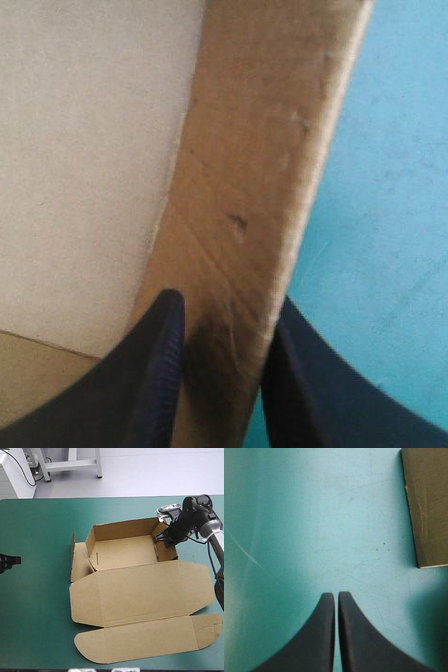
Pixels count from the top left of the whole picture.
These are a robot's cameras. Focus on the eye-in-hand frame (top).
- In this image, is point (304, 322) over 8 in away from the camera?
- Nope
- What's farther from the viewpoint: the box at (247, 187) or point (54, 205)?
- Point (54, 205)
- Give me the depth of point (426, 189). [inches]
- Approx. 7.4 in
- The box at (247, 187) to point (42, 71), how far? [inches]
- Approx. 4.9 in
